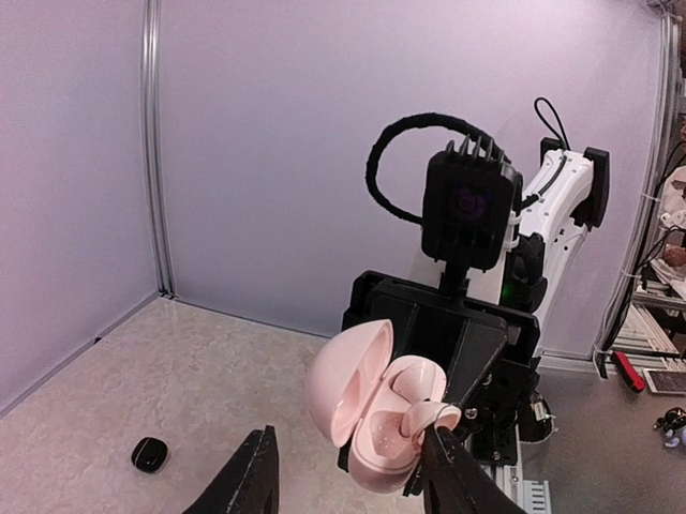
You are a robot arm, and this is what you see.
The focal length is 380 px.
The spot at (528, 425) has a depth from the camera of 20.5 inches.
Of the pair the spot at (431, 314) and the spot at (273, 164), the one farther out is the spot at (273, 164).
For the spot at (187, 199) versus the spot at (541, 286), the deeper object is the spot at (187, 199).
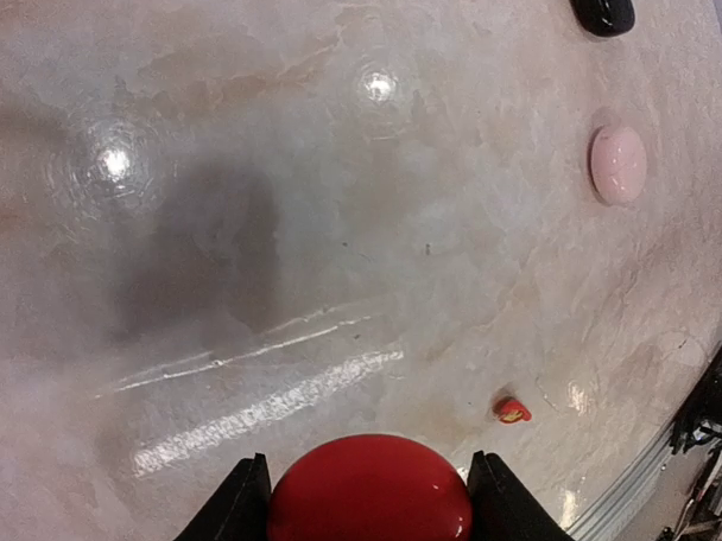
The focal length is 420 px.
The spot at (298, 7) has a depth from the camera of 5.1 inches.
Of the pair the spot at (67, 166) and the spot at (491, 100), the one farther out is the spot at (491, 100).
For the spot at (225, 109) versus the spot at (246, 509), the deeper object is the spot at (225, 109).
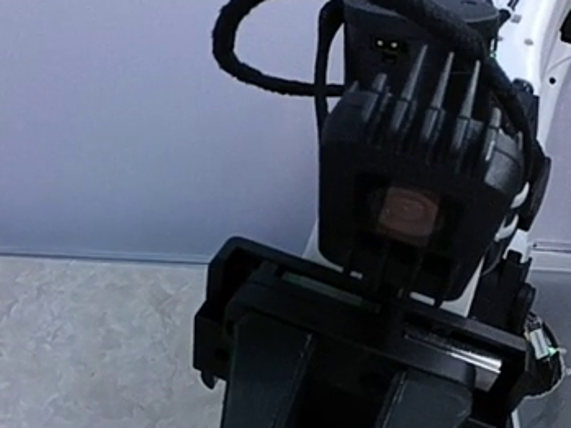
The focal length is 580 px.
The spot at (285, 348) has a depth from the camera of 5.7 inches.
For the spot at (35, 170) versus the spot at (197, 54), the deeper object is the spot at (35, 170).
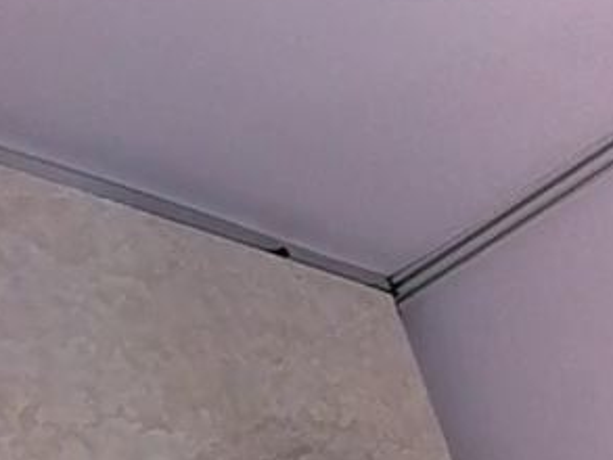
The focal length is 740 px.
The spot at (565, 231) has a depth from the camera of 35.8 inches.
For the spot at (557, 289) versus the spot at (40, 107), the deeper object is the spot at (557, 289).
